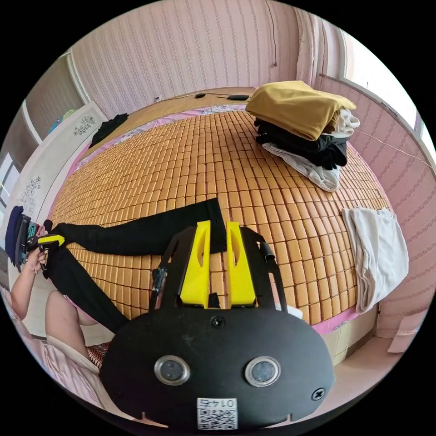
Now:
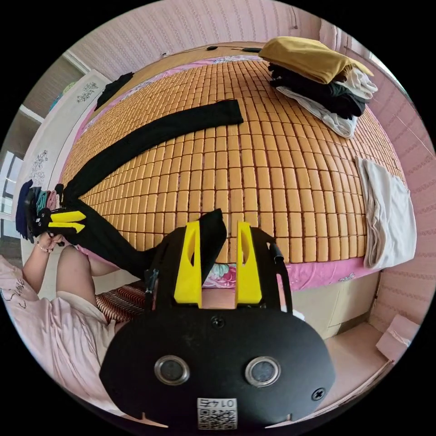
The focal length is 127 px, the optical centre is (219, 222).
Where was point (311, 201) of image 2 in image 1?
[302, 272]
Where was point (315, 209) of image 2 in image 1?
[307, 279]
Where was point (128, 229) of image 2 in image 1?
[120, 299]
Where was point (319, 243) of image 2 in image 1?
[312, 309]
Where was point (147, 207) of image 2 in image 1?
[139, 282]
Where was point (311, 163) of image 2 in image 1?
[301, 231]
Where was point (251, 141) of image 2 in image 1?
[241, 214]
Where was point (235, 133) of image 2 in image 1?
[226, 206]
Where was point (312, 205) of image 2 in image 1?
[303, 276]
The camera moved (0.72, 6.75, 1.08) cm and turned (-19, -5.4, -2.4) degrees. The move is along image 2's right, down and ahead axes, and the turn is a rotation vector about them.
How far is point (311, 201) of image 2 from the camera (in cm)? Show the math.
Same point in image 1: (302, 272)
Lens distortion: too large to triangulate
Estimated depth ≈ 18.3 cm
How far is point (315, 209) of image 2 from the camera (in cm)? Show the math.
Same point in image 1: (307, 279)
Lens distortion: too large to triangulate
Estimated depth ≈ 18.1 cm
